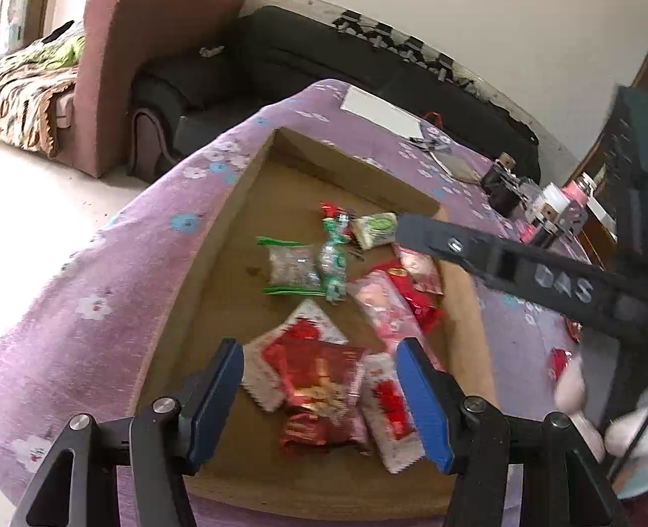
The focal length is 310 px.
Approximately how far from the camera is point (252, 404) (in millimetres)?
147

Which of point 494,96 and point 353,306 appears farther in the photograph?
point 494,96

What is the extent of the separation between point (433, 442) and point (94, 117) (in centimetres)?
138.7

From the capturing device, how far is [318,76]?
1.322 metres

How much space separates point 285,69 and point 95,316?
1.533 metres

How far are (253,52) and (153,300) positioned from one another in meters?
1.575

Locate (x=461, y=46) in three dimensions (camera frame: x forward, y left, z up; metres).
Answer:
(1.259, -0.754, 1.181)

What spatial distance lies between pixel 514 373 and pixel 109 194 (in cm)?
145.0

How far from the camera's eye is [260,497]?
117mm

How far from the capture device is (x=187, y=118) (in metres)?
1.010

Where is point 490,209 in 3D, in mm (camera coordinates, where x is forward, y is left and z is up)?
(511, -310, 100)

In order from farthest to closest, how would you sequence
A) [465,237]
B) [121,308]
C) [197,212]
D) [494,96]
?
1. [494,96]
2. [197,212]
3. [121,308]
4. [465,237]

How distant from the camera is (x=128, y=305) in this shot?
0.485ft

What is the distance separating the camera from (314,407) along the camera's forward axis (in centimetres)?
13.8

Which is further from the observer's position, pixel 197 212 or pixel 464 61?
pixel 464 61

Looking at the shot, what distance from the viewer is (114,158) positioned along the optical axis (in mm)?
1120

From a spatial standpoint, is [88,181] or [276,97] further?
[276,97]

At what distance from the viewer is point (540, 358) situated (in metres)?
0.287

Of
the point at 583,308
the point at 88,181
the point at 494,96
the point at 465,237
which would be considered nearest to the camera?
the point at 583,308

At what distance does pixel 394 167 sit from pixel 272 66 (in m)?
1.260

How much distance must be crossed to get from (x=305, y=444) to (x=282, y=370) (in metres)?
0.041

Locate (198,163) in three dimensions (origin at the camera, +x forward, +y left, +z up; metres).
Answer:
(0.255, 0.114, 0.091)

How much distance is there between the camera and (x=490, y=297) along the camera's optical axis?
319 mm
